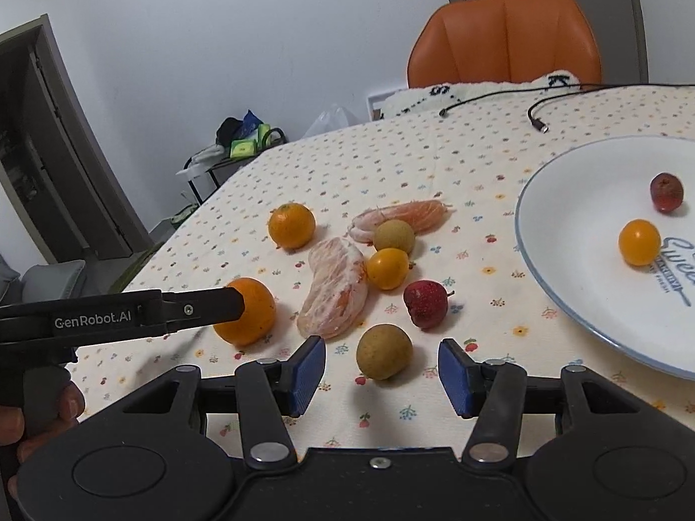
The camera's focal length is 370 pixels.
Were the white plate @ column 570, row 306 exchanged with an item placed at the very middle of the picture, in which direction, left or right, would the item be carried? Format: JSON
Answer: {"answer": "right"}
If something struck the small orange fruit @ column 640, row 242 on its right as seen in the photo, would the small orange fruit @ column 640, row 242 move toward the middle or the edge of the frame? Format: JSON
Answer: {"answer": "the middle"}
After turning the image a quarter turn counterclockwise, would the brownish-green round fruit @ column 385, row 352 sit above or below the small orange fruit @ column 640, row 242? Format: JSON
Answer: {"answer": "below"}
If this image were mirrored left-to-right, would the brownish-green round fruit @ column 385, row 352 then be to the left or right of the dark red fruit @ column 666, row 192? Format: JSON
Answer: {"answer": "right"}
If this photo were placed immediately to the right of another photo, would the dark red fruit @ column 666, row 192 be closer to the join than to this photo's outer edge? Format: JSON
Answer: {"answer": "no"}
